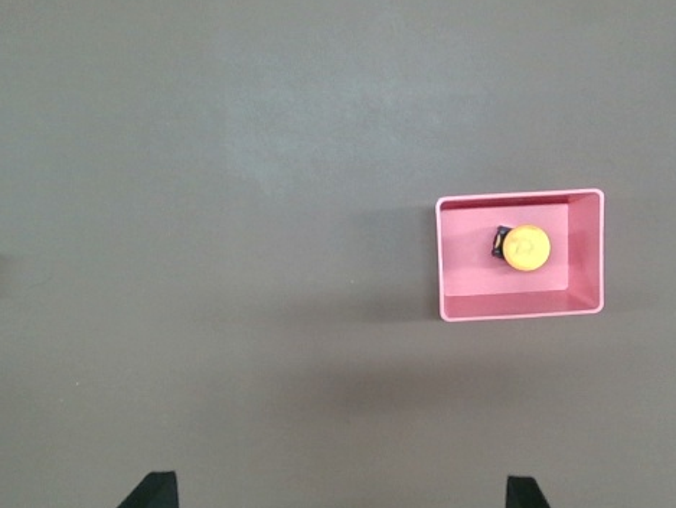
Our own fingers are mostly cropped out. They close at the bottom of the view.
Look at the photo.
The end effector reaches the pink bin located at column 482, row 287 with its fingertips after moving 11.2 centimeters to the right, 1.3 centimeters up and 39.6 centimeters forward.
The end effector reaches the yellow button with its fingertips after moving 13.3 centimeters to the right, 5.7 centimeters up and 31.2 centimeters forward.
